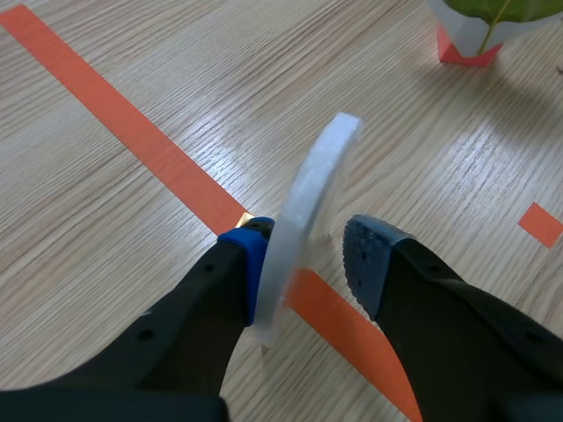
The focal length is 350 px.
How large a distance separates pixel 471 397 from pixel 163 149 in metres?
0.177

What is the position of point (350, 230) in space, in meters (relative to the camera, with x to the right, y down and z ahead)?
(0.027, 0.005, 0.144)

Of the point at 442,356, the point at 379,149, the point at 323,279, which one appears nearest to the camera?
the point at 442,356

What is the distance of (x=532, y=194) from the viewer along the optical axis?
195mm

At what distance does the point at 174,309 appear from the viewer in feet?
0.279

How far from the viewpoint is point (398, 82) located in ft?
0.722

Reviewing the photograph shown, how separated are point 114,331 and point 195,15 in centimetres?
20.4

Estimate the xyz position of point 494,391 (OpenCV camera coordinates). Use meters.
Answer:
(0.045, 0.038, 0.074)

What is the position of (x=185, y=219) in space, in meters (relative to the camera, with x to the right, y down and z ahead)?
(-0.051, 0.001, 0.177)

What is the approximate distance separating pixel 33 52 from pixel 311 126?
17.9cm

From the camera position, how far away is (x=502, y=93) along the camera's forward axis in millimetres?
222

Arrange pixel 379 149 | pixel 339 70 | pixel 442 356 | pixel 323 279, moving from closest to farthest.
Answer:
pixel 442 356 < pixel 323 279 < pixel 379 149 < pixel 339 70

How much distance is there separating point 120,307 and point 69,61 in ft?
0.519

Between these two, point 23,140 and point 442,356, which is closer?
point 442,356

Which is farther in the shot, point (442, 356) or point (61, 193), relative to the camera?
point (61, 193)

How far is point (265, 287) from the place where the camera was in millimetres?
119

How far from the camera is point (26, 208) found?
175mm

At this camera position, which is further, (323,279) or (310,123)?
(310,123)

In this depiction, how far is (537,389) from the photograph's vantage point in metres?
0.063

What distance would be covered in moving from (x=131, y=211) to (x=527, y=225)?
8.34 inches

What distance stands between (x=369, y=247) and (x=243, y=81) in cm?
14.0

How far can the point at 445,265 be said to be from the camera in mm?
103

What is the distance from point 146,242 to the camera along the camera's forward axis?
6.75 inches
